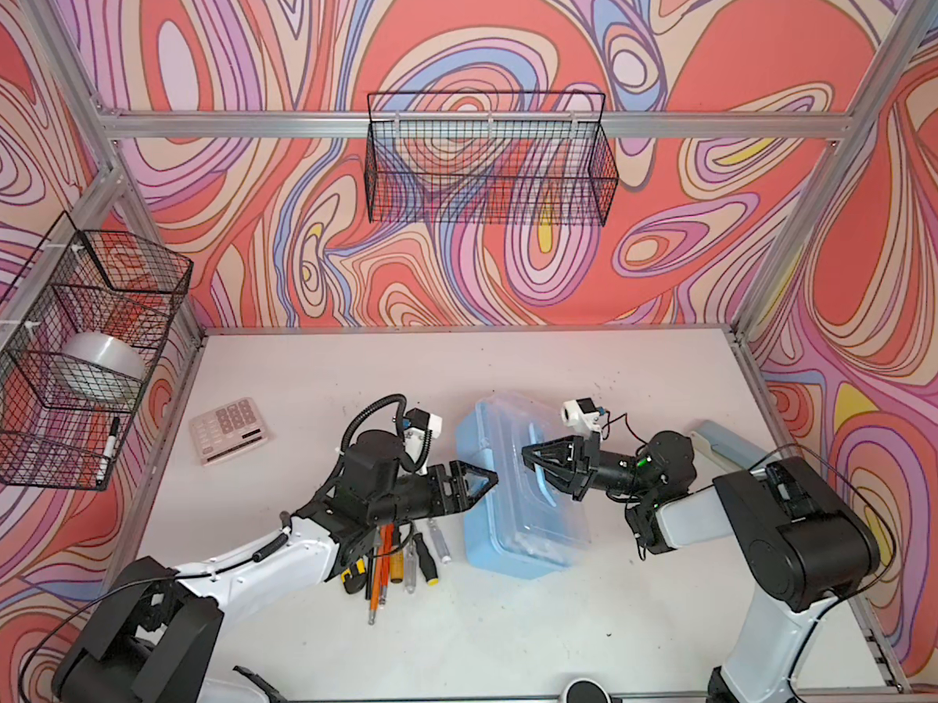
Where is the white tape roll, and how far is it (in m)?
(106, 371), 0.713 m
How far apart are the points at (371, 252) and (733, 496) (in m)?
0.81
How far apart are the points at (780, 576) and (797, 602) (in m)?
0.03
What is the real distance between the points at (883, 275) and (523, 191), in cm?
58.6
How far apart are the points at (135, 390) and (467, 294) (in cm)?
69.0
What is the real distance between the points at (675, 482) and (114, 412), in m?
0.74
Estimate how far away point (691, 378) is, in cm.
116.3
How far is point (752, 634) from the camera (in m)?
0.61
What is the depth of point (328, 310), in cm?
124.4
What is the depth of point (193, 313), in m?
1.22
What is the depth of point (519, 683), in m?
0.80
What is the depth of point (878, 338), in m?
0.89
